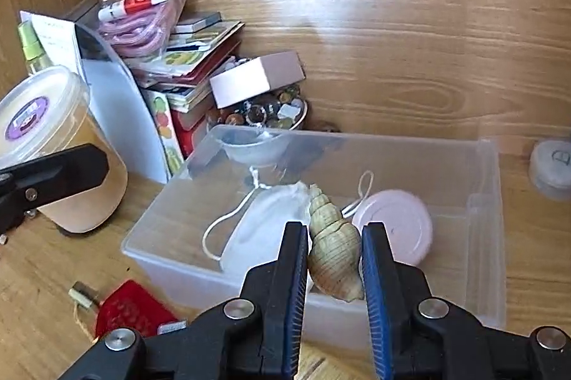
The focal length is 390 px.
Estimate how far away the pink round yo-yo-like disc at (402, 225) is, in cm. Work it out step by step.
Actual span ≈ 5.8 cm
Edge pixels: (368, 197), (429, 247)
Span in the image = √((429 − 368)² + (247 − 197)²) = 79 px
Distance = focal length × actual span ÷ span in the image = 390 × 5.8 ÷ 79 = 28.6 cm
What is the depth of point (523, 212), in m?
0.323
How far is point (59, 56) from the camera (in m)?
0.316
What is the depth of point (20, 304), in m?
0.271
